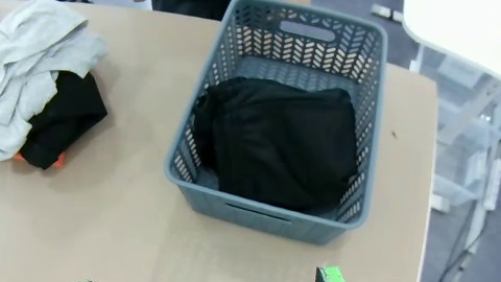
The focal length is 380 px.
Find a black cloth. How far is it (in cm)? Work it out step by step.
Pixel: (278, 141)
Opposite edges: (194, 135), (355, 154)
Apparent size = √((355 − 194)² + (154 − 135)²) = 162 px
Physical size ≈ 19.4 cm
Distance = focal length × physical size ÷ apparent size = 380 × 19.4 ÷ 162 = 45.5 cm
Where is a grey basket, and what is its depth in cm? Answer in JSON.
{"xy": [299, 46], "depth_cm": 55.6}
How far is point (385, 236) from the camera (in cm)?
49.0
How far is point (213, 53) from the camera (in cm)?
45.9
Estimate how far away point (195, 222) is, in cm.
51.0
